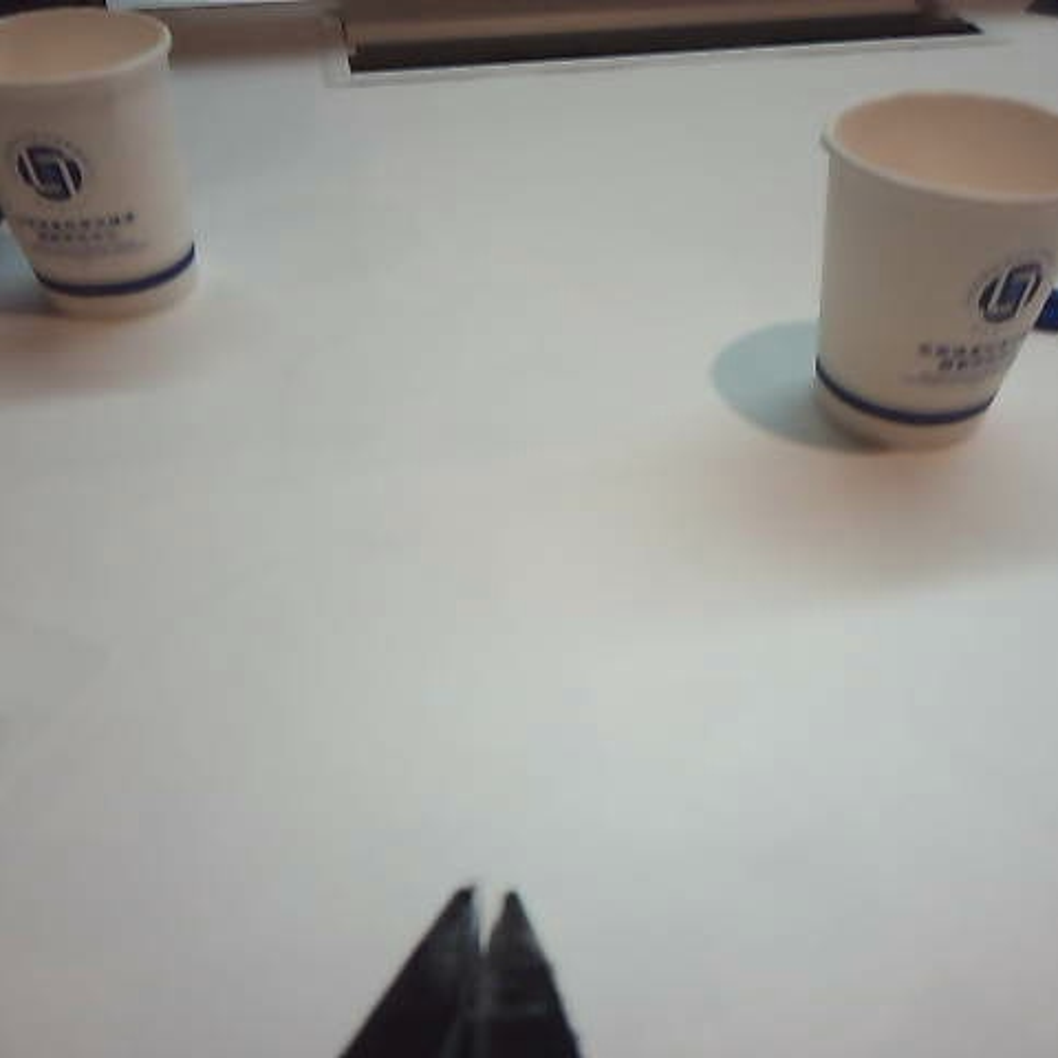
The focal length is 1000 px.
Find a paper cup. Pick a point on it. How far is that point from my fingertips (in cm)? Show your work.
Where the fingertips would meet: pixel (483, 932), depth ~ 9.5 cm
Paper cup: pixel (962, 197), depth ~ 24.1 cm
Forward = object depth - fingertip depth = 24.1 - 9.5 = 14.6 cm
Right of the fingertips ~ 10.1 cm
Down from the fingertips ~ -11.8 cm
Total distance = sqrt(forward**2 + right**2 + down**2) = sqrt(14.6**2 + 10.1**2 + (-11.8)**2) = 21.3 cm
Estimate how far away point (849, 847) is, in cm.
20.7
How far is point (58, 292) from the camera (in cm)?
34.6
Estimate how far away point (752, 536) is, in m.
0.276
